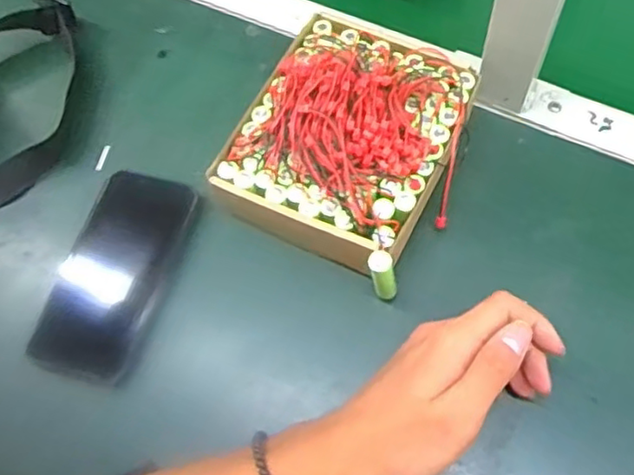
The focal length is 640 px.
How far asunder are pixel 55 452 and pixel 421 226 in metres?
0.284

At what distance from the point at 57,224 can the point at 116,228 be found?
45 mm

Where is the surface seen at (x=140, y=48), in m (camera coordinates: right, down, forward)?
(-0.145, -0.158, 0.534)

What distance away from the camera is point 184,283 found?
0.464m

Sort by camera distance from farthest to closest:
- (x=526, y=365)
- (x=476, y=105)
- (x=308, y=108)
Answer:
(x=476, y=105) > (x=308, y=108) > (x=526, y=365)

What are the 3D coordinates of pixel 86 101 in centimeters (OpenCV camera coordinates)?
(-18.1, -10.8, 51.3)

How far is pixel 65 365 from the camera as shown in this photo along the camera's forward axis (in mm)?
453

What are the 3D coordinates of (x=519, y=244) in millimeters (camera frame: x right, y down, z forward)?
(149, 5, 457)

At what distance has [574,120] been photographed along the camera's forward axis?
0.482 m

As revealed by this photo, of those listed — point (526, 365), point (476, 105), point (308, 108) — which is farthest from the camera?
point (476, 105)

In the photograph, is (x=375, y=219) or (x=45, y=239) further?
(x=45, y=239)

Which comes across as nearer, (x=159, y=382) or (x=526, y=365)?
(x=526, y=365)

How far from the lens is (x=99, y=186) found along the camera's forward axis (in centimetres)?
49.2

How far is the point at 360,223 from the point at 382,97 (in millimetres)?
91

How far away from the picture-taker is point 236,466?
352 millimetres

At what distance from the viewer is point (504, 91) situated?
1.538ft

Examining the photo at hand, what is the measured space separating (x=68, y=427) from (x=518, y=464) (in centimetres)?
29.1

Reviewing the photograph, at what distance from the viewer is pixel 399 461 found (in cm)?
33.5

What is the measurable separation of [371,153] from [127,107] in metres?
0.222

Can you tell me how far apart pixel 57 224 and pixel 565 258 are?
0.373 m

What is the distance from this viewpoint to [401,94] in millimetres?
431

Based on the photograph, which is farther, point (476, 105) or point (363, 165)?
point (476, 105)

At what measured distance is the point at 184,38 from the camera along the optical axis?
0.541 metres
